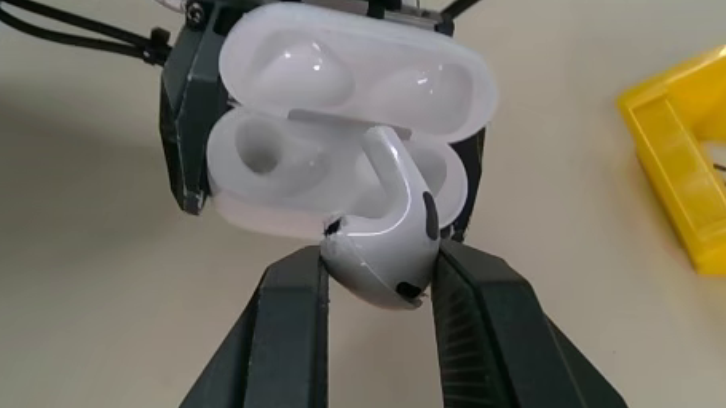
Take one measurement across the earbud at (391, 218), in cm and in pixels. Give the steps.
True size ≈ 2.3 cm
Edges: (360, 297), (414, 164)
Size in pixels = √((414 - 360)² + (297 - 164)²) = 144 px
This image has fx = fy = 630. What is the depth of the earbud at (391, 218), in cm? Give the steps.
Depth = focal length × true size / size in pixels = 630 × 2.3 / 144 = 10.1 cm
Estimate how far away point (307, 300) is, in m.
0.074
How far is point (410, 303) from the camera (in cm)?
9.5
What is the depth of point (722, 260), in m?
0.330
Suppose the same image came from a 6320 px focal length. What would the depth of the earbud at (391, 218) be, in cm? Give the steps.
Depth = focal length × true size / size in pixels = 6320 × 2.3 / 144 = 100.9 cm
